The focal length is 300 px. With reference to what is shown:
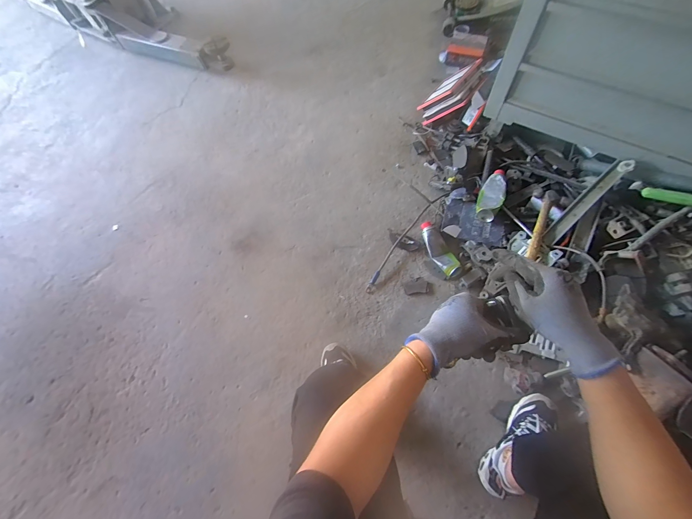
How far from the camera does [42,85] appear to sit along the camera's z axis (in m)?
1.625

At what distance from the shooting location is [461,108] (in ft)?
3.616

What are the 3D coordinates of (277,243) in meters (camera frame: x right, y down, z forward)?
(-0.251, -0.059, 1.087)

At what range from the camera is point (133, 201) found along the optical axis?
48.52 inches

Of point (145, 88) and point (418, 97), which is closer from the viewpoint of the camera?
point (418, 97)

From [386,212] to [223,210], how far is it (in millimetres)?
643

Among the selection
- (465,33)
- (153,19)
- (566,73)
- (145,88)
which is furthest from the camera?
(153,19)

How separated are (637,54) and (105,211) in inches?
72.83

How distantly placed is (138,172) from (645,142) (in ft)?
6.087

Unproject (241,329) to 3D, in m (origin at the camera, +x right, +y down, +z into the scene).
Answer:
(-0.338, 0.225, 0.961)

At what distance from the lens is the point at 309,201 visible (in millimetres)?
1141

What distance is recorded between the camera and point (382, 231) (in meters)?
1.067

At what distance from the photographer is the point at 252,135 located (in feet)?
4.328

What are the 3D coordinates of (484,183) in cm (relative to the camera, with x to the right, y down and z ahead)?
(46.8, -25.6, 100.3)

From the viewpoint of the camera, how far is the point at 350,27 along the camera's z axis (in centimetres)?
145.2

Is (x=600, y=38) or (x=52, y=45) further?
(x=52, y=45)

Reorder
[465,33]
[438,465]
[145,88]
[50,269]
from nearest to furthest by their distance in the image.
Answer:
[438,465] < [50,269] < [465,33] < [145,88]

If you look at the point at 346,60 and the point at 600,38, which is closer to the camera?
the point at 600,38

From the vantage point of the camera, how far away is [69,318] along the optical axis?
1043 millimetres

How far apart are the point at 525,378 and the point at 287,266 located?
793mm

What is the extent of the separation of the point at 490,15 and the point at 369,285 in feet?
4.600

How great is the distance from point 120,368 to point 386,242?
0.960 m

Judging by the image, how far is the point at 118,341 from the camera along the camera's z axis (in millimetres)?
987
